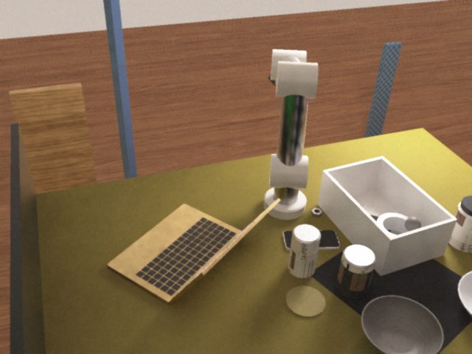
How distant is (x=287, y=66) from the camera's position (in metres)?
1.264

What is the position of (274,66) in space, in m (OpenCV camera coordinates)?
(0.112, -0.320, 1.484)

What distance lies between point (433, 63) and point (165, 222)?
13.414 ft

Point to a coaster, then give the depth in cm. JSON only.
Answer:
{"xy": [305, 302], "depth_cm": 117.8}

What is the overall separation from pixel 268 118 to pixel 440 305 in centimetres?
272.6

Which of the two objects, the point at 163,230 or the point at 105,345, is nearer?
the point at 105,345

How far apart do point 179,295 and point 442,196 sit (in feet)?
2.863

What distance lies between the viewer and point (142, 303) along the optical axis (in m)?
1.165

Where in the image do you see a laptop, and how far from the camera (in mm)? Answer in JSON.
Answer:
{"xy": [178, 252], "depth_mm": 1284}

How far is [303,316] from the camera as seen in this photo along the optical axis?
45.12 inches

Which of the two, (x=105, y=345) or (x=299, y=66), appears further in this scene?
(x=299, y=66)

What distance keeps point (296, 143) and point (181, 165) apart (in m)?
2.003

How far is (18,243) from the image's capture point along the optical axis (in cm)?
98.6

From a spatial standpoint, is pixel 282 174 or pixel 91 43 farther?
pixel 91 43

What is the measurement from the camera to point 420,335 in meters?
1.106

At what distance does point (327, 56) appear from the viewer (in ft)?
15.753

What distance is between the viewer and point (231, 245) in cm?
108.7

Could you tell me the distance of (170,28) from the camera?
17.326 ft

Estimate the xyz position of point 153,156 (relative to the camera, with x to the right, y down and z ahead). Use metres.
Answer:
(-0.541, -0.132, 3.338)
